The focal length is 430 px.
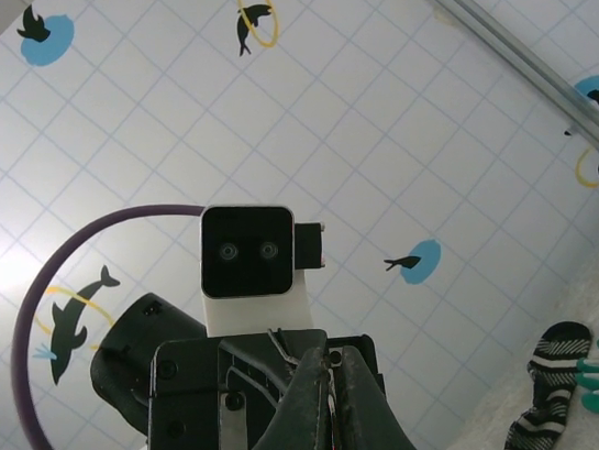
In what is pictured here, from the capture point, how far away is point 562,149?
72.2 cm

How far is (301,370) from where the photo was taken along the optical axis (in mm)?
81

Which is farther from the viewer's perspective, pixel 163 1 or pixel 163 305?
pixel 163 1

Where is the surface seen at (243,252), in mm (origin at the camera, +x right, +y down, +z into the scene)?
(-25, 13, 199)

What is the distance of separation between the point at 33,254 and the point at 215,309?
61.2 cm

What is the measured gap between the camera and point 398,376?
0.700m

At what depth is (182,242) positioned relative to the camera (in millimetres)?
692

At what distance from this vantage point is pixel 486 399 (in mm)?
634

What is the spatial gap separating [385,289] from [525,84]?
0.436 metres

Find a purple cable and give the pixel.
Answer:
(134, 216)

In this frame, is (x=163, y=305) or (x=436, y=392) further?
(x=436, y=392)

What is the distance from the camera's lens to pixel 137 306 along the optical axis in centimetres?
26.4

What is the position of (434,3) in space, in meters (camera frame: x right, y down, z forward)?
(0.232, -0.379, 0.714)

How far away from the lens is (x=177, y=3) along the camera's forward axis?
0.704m

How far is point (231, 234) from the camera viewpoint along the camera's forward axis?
198 mm

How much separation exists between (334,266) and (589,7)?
521 mm

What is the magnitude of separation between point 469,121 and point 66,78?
66.6 cm
